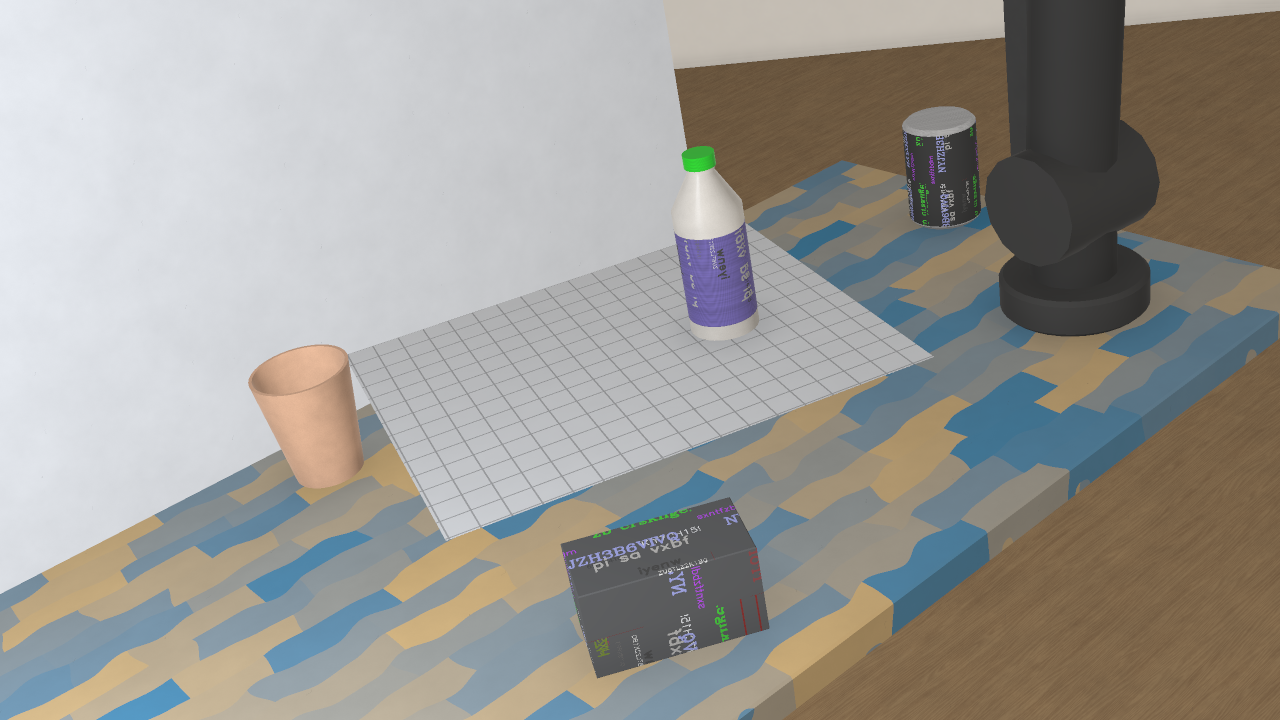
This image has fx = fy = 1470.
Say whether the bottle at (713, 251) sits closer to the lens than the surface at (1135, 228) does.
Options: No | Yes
Yes
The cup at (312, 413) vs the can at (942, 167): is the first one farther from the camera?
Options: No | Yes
No
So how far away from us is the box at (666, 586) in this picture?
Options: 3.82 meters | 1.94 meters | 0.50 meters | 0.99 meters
0.99 meters
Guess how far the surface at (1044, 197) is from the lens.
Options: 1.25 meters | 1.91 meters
1.25 meters
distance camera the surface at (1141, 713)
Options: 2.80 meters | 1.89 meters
1.89 meters
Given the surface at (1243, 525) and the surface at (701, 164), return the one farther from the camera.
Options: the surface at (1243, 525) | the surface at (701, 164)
the surface at (1243, 525)
